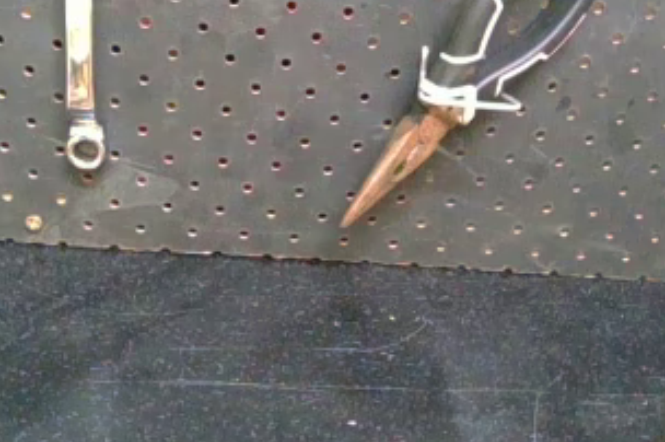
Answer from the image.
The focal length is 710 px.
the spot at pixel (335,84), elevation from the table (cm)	9.8
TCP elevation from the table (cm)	16.2
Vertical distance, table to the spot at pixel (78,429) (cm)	0.0
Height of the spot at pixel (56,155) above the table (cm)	5.0
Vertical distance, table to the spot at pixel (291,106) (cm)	8.5
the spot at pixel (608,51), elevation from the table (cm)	12.7
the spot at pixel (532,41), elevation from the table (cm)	13.1
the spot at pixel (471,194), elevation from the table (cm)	4.6
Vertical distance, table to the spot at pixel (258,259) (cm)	0.0
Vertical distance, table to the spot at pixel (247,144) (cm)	6.3
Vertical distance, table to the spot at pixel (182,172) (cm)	4.6
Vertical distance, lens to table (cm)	24.3
